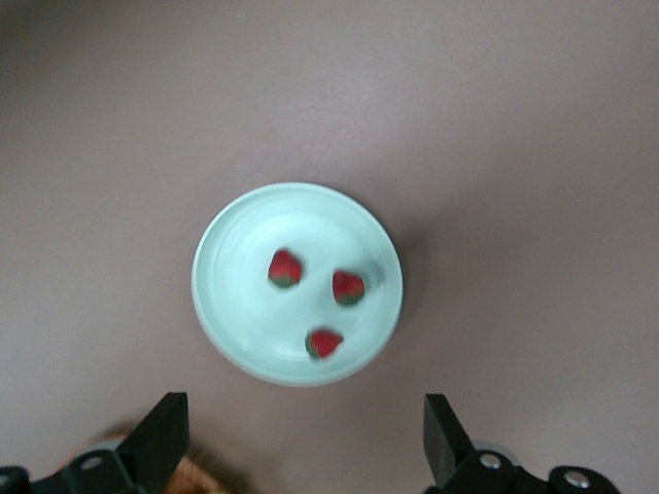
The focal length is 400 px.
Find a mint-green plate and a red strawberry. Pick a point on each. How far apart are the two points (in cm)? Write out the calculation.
Mint-green plate: pixel (257, 321), depth ~ 39.9 cm
Red strawberry: pixel (284, 273), depth ~ 35.9 cm
Gap in the image plane ~ 6.0 cm
Depth gap = 39.9 - 35.9 = 4.0 cm
Distance = sqrt(gap in the image plane**2 + depth gap**2) = sqrt(6.0**2 + 4.0**2) = 7.2 cm
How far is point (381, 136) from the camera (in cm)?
35.7
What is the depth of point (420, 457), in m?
0.434
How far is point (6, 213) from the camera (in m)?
0.397
